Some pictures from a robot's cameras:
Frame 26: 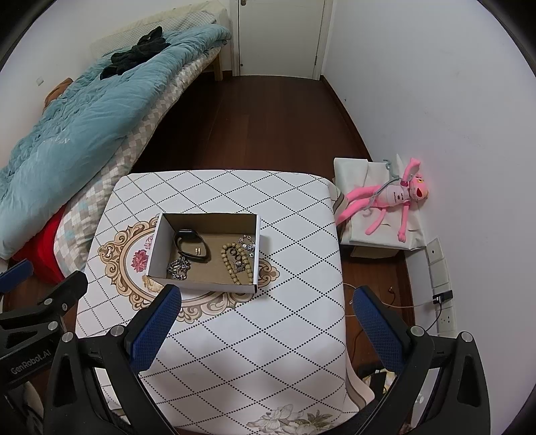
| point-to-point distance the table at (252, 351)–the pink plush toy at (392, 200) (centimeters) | 71.7 |
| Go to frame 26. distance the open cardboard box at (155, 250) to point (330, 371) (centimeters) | 36.2 |
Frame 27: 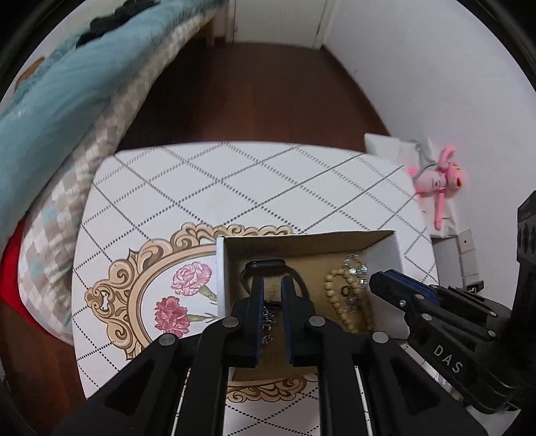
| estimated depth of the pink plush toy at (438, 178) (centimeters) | 54.6 |
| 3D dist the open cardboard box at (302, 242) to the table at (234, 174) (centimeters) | 13.7 |
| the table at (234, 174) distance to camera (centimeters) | 26.4 |
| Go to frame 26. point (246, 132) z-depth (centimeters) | 123.3 |
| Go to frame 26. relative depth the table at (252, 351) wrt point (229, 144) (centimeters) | -87.7 |
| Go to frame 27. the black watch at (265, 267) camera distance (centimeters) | 19.3 |
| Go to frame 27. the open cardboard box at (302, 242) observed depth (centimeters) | 18.7 |
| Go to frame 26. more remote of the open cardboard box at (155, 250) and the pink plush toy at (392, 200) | pink plush toy |
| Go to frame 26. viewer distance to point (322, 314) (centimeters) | 32.8 |
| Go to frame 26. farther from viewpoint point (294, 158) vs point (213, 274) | point (294, 158) |
